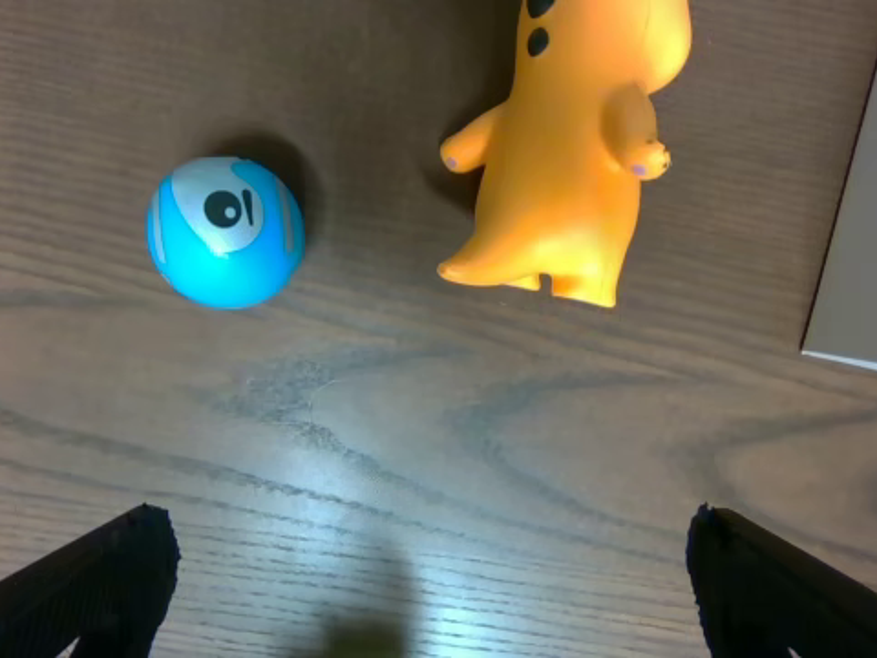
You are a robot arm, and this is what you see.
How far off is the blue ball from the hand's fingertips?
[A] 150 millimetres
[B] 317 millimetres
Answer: A
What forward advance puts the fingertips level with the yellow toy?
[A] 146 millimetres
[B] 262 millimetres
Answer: A
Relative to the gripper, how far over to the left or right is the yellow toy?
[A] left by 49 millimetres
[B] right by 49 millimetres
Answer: B
